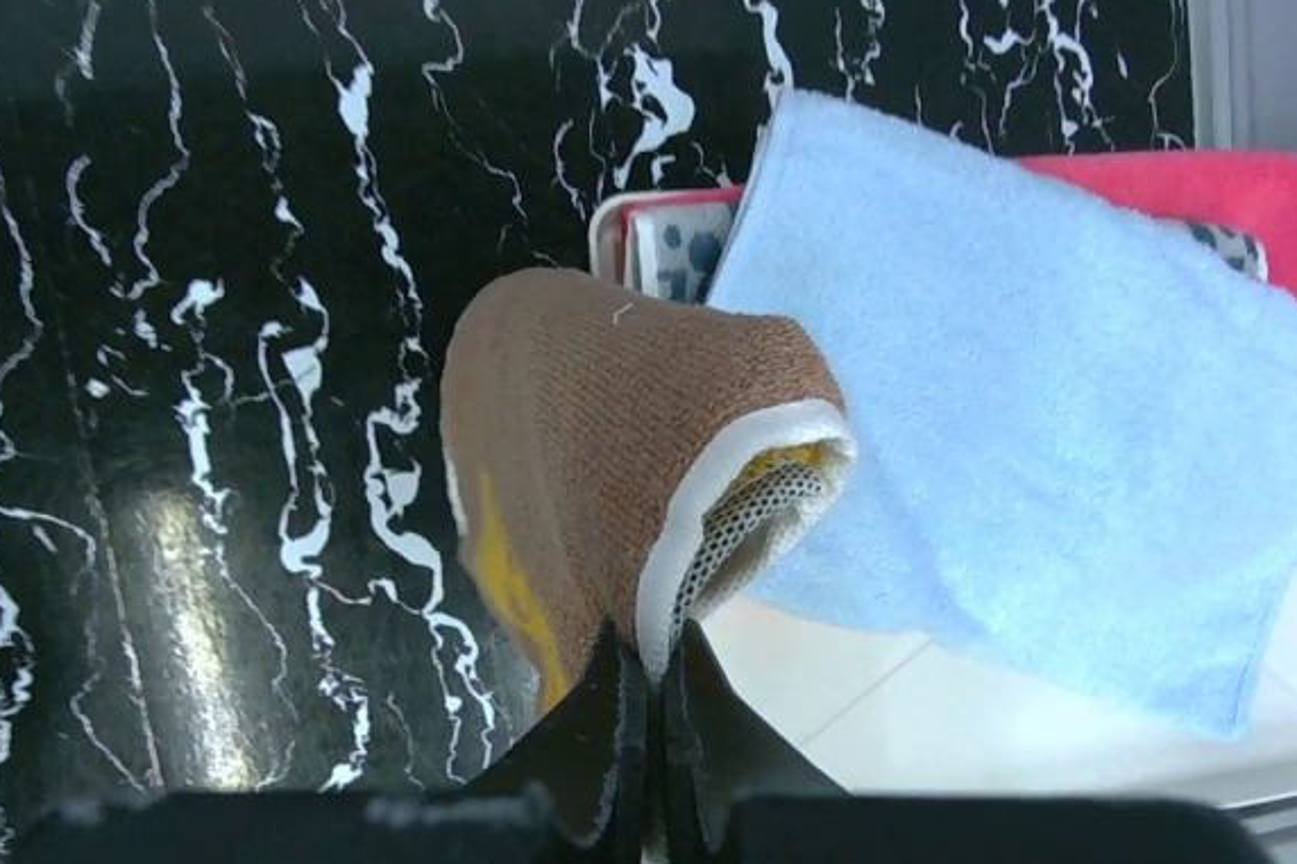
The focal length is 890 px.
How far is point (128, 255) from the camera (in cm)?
34.9
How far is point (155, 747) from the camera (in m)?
0.37
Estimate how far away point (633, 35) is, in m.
0.37
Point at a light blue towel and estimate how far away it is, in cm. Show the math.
Position in the image: (1114, 434)
Endpoints: (957, 646), (1107, 204)
Apparent size = √((1107 - 957)² + (646 - 204)²) = 467 px
Physical size ≈ 17.4 cm
Depth = focal length × physical size / apparent size = 890 × 17.4 / 467 = 33.2 cm
